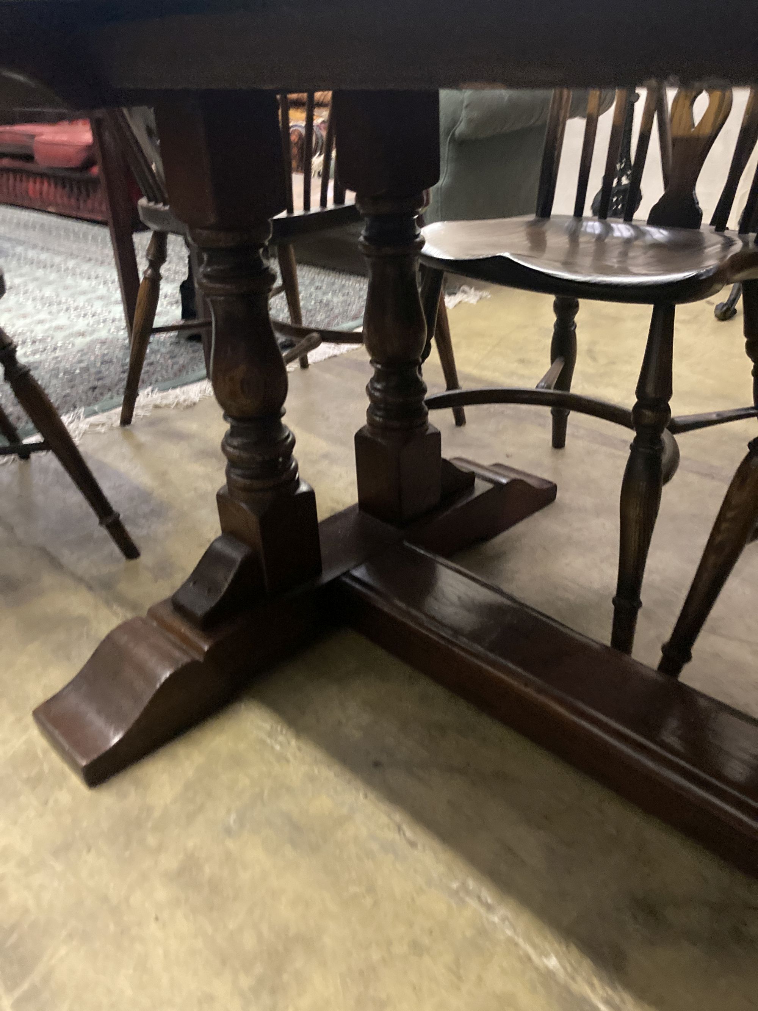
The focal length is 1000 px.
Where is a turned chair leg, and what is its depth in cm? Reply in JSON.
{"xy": [644, 475], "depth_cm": 117.2}
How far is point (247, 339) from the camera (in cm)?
114.8
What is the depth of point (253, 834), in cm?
109.2
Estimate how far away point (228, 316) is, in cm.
113.7
